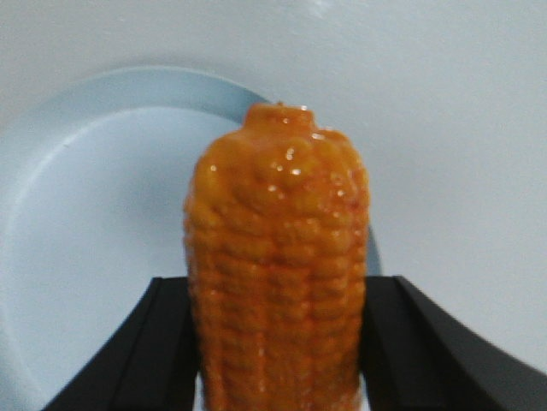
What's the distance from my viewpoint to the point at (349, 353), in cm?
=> 9.6cm.
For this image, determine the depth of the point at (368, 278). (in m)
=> 0.111m.
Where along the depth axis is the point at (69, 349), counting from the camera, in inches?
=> 7.5in.
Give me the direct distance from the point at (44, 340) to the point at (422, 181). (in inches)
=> 7.3in.
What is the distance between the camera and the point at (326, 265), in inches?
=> 3.4in.
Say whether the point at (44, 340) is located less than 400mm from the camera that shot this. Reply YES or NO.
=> YES.
